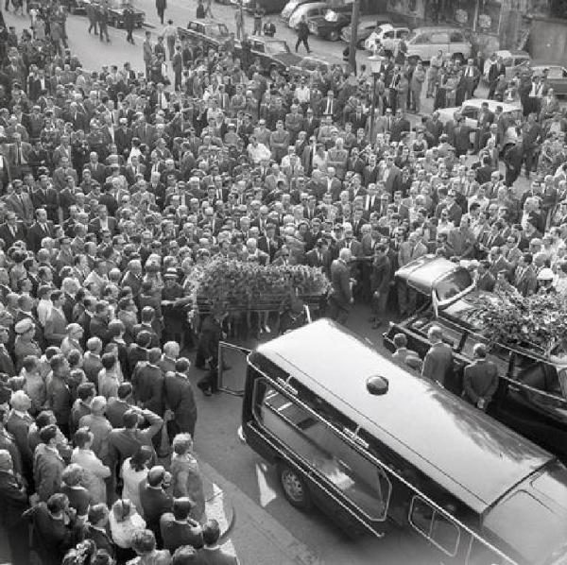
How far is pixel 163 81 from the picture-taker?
22.5m

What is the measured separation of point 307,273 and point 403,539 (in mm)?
4049

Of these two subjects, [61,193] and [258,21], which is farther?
[258,21]

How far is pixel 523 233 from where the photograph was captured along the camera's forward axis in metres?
13.2

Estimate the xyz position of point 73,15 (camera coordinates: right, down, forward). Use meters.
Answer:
(-9.46, -12.01, 32.53)

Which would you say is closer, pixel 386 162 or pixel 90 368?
pixel 90 368

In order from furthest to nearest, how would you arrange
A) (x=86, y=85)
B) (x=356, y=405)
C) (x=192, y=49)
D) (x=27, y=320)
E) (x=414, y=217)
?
(x=192, y=49)
(x=86, y=85)
(x=414, y=217)
(x=27, y=320)
(x=356, y=405)

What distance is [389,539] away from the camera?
7613mm

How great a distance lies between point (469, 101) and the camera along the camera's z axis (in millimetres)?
20906

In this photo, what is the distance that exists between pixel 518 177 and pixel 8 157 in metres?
12.4

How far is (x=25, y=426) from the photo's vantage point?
25.3ft

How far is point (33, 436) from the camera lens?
758 cm

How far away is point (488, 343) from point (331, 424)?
2770 mm

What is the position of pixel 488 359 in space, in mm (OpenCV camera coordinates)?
(2596, 977, 9180)

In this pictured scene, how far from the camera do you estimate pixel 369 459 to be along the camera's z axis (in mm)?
7367

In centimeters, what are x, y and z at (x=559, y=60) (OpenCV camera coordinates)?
(1070, -858, 2802)

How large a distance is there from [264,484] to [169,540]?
2.51 m

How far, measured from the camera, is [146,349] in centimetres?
934

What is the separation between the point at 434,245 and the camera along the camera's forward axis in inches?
500

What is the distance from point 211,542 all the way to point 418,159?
476 inches

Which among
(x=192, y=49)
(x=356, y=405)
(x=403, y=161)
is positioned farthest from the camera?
(x=192, y=49)

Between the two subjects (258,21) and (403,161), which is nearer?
(403,161)

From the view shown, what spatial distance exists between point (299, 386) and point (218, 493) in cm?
178
